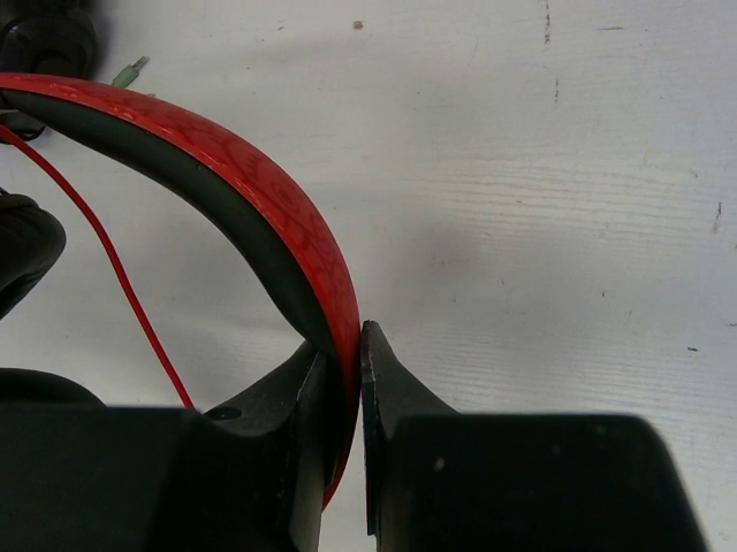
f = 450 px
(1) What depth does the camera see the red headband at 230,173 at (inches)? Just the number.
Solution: 4.0
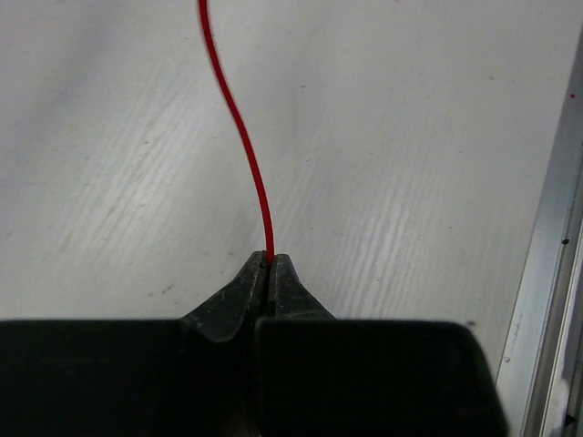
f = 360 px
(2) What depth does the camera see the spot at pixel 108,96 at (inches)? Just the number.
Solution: 7.4
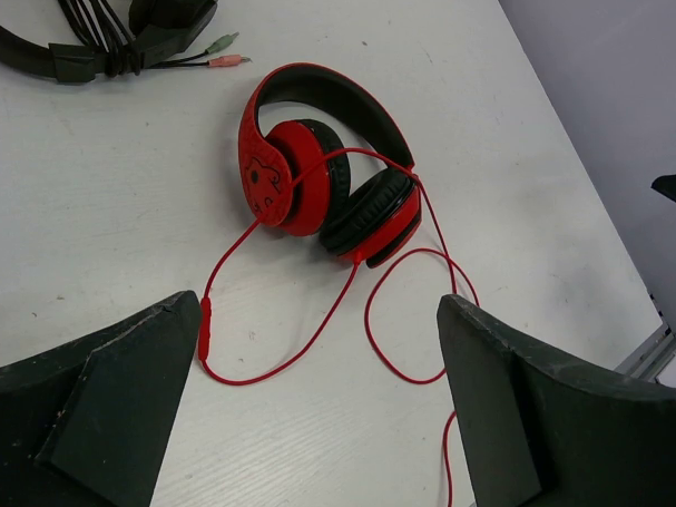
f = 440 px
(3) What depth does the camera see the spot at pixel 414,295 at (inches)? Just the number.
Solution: 16.7
